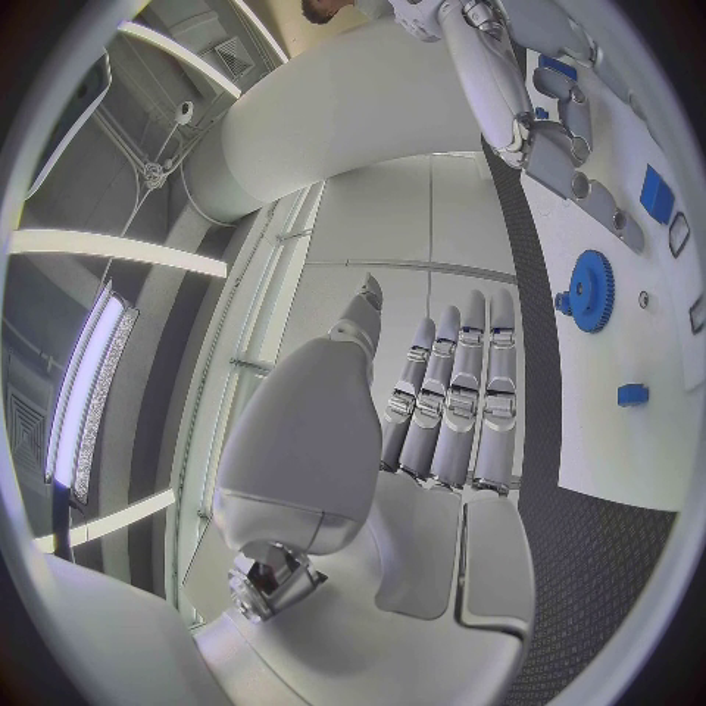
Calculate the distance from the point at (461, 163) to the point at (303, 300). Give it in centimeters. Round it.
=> about 150 centimeters
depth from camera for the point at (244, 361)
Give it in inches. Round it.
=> about 65 inches
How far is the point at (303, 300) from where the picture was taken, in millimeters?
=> about 1248 millimeters
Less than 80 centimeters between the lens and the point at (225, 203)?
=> no
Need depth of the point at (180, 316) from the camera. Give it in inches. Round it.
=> about 56 inches
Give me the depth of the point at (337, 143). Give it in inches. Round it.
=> about 42 inches
